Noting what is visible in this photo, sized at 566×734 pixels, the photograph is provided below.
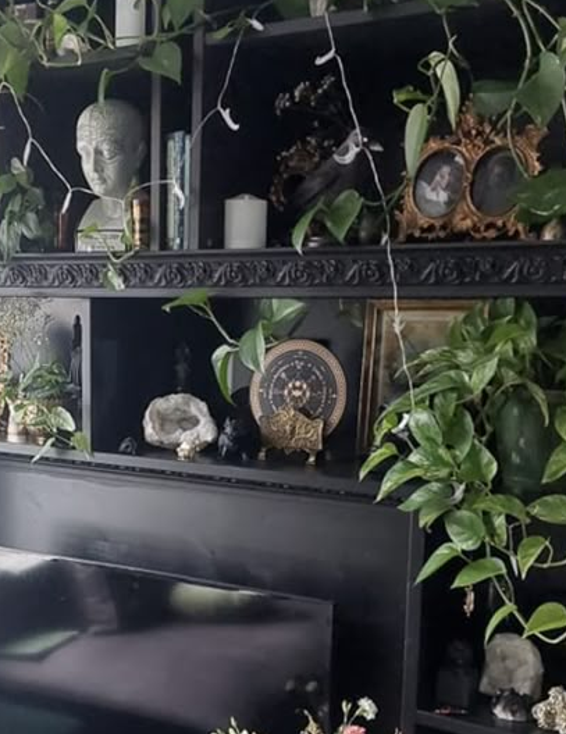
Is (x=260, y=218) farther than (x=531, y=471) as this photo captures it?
Yes

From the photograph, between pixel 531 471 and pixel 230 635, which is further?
pixel 230 635

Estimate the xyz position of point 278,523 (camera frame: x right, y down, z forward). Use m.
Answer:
(-0.01, 0.31, 2.02)

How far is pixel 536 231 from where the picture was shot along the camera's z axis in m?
1.60

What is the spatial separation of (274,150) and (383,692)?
1056 mm

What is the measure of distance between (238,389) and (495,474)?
671 millimetres

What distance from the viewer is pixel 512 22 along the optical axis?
5.31ft

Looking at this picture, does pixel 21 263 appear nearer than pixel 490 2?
No

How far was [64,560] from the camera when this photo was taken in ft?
6.94

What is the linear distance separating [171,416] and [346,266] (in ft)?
1.65

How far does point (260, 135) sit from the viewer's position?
6.30 feet

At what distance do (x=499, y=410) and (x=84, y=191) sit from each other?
0.95 meters

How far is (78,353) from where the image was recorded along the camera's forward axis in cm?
204

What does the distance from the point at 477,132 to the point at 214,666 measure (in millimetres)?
1090

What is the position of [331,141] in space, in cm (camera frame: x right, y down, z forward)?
(9, -41, 191)

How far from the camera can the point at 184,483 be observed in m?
1.91

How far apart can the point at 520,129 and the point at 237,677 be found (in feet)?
3.63

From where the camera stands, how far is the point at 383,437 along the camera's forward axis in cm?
168

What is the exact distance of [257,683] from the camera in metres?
1.91

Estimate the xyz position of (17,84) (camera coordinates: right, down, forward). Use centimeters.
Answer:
(-47, -50, 182)

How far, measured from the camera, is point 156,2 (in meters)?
1.78
